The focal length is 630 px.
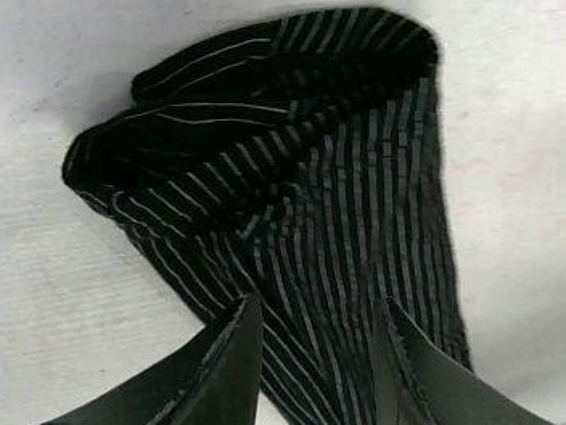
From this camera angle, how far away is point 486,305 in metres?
0.300

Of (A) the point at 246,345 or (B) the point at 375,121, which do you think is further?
(B) the point at 375,121

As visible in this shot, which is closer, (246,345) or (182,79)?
(246,345)

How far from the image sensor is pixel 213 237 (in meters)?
0.207

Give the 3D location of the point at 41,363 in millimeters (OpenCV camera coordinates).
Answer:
(-86, 54, 231)

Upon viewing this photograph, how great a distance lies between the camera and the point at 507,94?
23.0 cm

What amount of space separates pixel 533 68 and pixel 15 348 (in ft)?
0.686

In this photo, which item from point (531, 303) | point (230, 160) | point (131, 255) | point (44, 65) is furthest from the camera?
point (531, 303)

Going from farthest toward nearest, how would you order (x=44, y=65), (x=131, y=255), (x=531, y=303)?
1. (x=531, y=303)
2. (x=131, y=255)
3. (x=44, y=65)

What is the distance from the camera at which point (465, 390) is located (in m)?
0.086

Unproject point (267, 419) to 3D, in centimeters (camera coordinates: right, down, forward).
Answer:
(-0.7, 9.7, 29.4)

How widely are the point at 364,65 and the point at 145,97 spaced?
67 mm

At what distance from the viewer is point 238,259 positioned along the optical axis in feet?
0.701

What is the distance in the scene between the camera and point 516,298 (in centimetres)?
30.7

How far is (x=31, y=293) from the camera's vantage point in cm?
21.3

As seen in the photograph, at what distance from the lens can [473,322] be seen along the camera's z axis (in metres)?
0.305

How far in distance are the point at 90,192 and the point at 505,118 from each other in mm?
152

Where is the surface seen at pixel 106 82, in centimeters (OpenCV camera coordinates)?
(-4.8, -3.6, 18.2)

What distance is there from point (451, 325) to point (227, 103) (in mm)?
153

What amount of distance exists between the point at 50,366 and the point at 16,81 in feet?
0.355

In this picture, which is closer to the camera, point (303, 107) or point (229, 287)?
point (303, 107)

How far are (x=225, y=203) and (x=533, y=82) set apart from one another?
12.4cm

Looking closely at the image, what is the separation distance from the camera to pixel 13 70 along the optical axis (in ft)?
0.565
